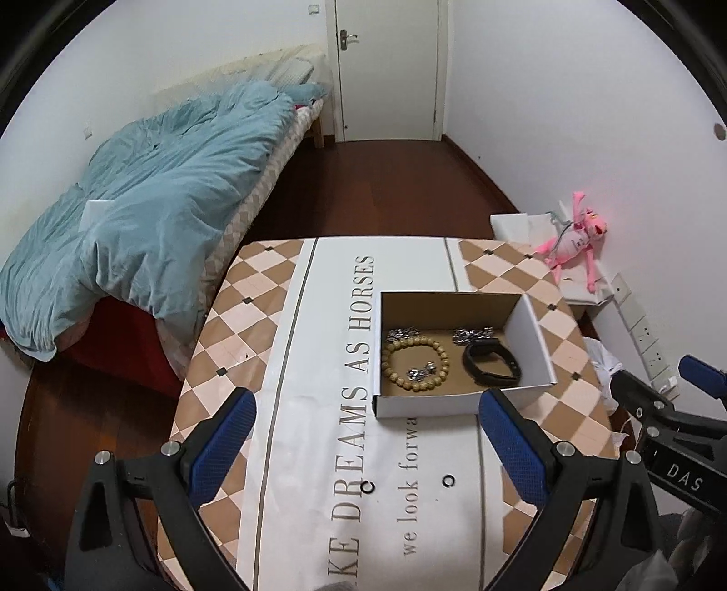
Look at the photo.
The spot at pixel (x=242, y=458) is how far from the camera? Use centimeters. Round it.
23 cm.
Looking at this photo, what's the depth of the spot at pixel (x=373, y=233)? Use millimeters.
1147 mm.
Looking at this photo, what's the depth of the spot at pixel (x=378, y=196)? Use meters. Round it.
1.34 m.
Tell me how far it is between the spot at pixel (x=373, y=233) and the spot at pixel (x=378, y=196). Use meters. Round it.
0.33 m.
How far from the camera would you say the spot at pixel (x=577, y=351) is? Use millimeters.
284 mm.
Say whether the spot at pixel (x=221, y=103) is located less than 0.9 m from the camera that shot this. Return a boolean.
False
